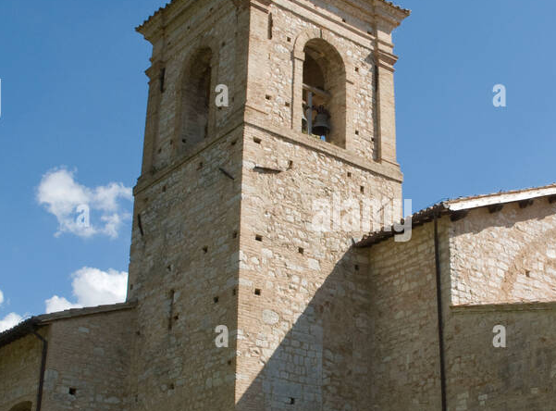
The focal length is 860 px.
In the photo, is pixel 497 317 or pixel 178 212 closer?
pixel 497 317

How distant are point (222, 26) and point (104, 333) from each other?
7.23 meters

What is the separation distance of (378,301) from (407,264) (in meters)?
1.05

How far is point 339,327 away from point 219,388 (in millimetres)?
2800

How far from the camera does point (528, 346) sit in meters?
13.4

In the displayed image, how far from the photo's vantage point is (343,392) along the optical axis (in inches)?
631

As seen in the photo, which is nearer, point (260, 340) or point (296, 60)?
point (260, 340)

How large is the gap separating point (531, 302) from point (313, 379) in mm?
4333

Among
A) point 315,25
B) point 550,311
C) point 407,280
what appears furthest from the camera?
point 315,25

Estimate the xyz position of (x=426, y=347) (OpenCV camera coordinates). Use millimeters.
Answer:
(2723, 2598, 15392)

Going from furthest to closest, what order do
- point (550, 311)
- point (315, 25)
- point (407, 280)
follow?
point (315, 25) → point (407, 280) → point (550, 311)

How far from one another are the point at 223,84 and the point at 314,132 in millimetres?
2397

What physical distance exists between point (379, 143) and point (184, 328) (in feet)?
20.5

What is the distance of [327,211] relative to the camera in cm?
1762

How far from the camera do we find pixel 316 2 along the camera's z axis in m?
20.1

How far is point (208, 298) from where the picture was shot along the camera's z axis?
16.3 meters

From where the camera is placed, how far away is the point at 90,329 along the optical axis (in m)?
17.5

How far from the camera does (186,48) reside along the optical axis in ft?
68.1

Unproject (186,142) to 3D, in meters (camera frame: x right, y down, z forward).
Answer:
(-2.05, -1.42, 19.83)

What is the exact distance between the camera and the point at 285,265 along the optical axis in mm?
16369

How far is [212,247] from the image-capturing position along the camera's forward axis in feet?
54.8

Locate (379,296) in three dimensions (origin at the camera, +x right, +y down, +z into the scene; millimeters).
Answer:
(2038, 1825, 16988)
